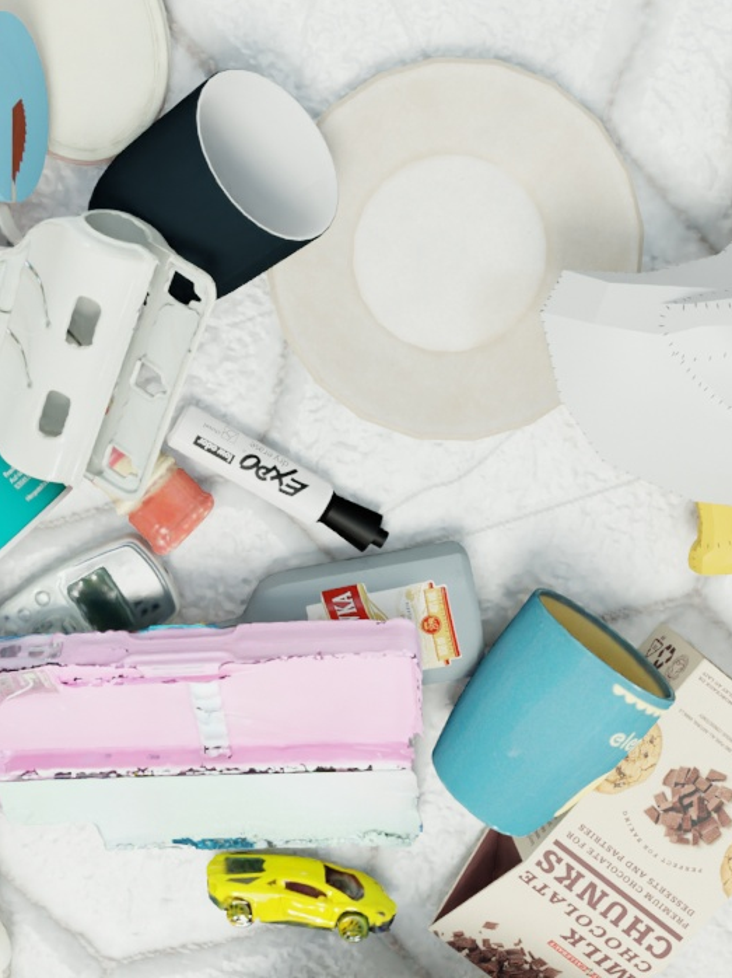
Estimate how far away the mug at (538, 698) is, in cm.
65.3
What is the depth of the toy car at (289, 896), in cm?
69.7
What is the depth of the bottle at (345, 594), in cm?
67.4
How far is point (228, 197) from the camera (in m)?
0.57
